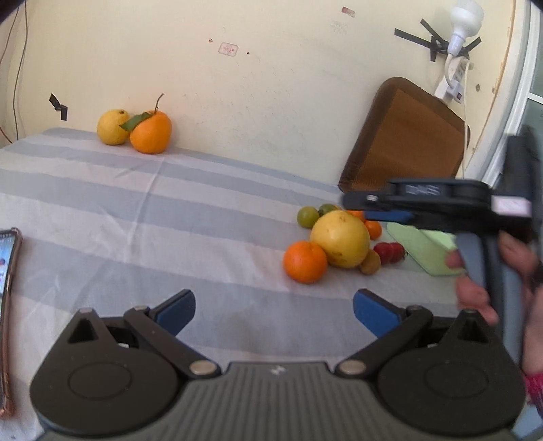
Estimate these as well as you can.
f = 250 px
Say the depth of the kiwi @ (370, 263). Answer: 26.9 cm
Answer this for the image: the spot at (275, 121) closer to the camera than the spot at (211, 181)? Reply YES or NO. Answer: NO
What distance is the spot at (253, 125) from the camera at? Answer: 48.7 cm
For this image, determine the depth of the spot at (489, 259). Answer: 13.9 cm
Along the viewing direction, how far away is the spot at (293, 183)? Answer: 47.9 cm
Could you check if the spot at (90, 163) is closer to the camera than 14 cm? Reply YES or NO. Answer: NO
